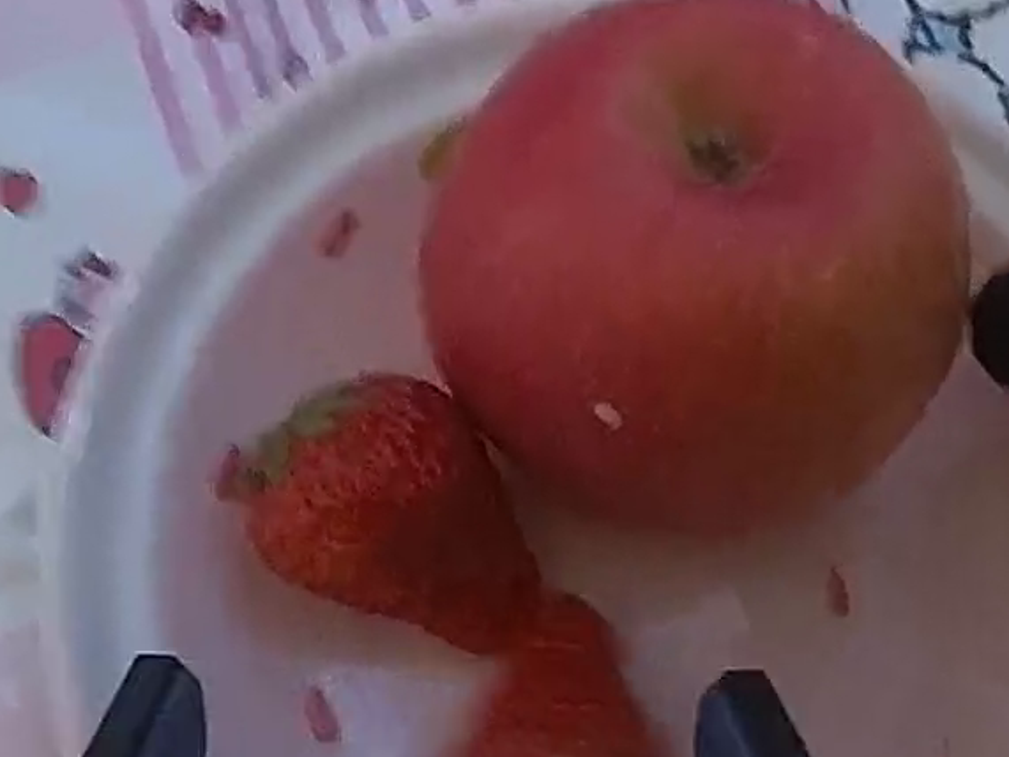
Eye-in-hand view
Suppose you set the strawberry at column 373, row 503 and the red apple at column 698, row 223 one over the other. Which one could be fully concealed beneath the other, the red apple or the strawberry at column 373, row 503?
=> The strawberry
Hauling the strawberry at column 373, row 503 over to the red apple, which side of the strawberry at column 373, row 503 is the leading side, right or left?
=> Right
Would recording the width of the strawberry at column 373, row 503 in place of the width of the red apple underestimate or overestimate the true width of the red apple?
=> Underestimate
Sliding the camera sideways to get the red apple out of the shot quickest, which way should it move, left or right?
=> Left
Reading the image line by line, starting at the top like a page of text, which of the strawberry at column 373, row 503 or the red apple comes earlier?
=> The red apple
